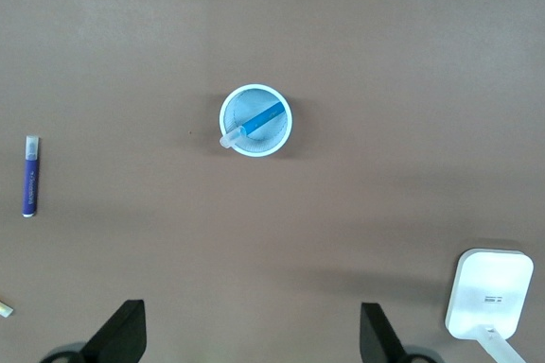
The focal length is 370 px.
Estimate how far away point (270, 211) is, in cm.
59.1
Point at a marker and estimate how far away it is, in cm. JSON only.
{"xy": [254, 123], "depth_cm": 48.5}
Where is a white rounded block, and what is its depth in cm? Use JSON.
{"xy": [490, 292], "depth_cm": 60.8}
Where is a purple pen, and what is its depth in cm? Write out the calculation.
Pixel: (31, 190)
Opposite edges: (28, 217), (33, 136)
Size in pixels = √((33 − 28)² + (217 − 136)²) = 81 px
Real size ≈ 13.1 cm
Distance = focal length × real size ÷ size in pixels = 370 × 13.1 ÷ 81 = 59.8 cm
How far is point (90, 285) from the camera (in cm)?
62.7
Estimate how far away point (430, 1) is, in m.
0.508
